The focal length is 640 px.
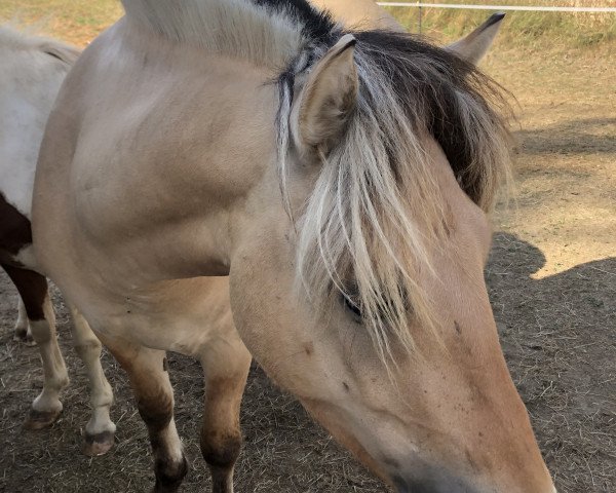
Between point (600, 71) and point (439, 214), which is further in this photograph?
point (600, 71)

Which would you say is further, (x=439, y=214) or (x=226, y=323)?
(x=226, y=323)

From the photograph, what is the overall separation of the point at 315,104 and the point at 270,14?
12.8 inches

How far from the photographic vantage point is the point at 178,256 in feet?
4.73

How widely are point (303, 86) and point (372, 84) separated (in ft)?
0.40

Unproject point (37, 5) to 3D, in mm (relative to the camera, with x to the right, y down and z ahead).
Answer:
(-4478, -3985, 10617)

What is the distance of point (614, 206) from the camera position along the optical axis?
4395 mm

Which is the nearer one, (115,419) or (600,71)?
(115,419)

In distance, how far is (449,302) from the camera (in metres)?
1.02

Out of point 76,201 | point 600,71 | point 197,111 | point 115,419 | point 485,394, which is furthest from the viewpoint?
point 600,71

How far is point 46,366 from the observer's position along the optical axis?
278cm

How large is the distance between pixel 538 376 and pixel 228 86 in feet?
7.34

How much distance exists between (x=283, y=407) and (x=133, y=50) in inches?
68.7

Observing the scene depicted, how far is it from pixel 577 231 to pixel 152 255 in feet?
11.2

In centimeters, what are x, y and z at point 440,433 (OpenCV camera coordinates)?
(21, 30, 103)

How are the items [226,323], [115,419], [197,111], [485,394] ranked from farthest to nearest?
[115,419], [226,323], [197,111], [485,394]

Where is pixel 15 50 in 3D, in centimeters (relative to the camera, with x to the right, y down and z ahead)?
(-106, -71, 234)

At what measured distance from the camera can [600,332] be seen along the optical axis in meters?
3.21

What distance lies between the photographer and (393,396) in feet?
3.47

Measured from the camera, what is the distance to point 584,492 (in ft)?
7.75

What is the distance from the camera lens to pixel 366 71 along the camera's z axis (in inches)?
44.4

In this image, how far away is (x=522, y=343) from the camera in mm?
3156

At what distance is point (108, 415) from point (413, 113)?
2.13m
